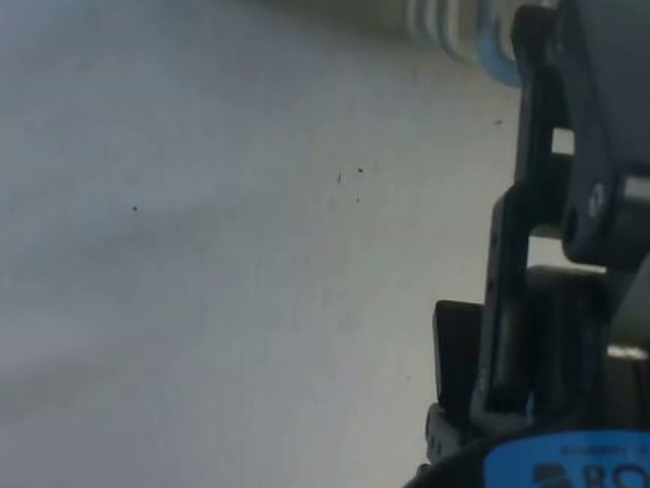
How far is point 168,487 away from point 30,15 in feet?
0.953

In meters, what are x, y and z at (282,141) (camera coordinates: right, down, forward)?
(-0.024, -0.058, 0.530)

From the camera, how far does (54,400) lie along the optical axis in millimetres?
568

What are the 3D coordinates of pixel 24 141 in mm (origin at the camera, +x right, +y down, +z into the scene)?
(-166, -56, 529)

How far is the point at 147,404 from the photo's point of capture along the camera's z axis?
56.9cm

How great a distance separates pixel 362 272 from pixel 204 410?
132mm

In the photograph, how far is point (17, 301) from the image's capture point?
1.811ft

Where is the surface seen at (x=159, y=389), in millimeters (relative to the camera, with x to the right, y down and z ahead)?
(-101, 90, 567)

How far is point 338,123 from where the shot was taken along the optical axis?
1.730 ft

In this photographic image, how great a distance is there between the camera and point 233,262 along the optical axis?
54.7 centimetres

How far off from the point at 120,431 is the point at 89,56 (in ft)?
0.739

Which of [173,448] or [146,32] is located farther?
[173,448]

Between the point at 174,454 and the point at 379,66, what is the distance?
0.885 feet

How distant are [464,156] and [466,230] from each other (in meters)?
0.044

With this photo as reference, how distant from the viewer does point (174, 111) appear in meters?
0.525

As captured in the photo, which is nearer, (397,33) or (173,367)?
(397,33)

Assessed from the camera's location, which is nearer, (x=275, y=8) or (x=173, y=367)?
(x=275, y=8)

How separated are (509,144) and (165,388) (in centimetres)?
25.5

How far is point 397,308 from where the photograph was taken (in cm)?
55.4

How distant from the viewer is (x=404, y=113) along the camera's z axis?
52.6 cm

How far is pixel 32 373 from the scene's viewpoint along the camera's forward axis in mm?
563
